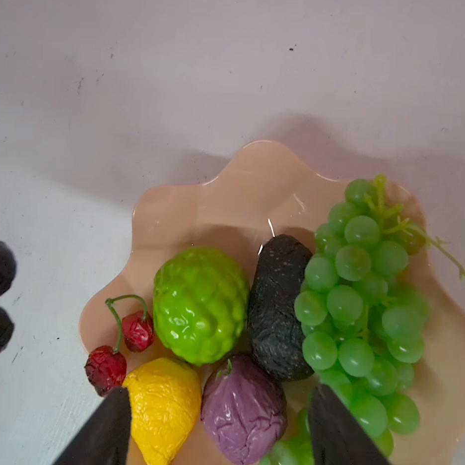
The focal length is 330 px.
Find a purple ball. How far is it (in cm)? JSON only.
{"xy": [243, 399], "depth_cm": 20.4}
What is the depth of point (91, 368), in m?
0.226
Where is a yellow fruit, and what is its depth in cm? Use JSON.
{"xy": [164, 387], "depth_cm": 20.6}
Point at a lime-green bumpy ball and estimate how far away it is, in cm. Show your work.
Position in the image: (200, 294)
Edges: (153, 304), (246, 308)
Size in pixels = sqrt((246 - 153)**2 + (308 - 304)**2) = 93 px
True size ~ 6.1 cm
Depth = focal length * true size / size in pixels = 330 * 6.1 / 93 = 21.6 cm
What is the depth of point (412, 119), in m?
0.277
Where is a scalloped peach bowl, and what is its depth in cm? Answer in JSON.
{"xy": [266, 197], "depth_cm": 26.0}
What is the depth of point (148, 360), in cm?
24.2
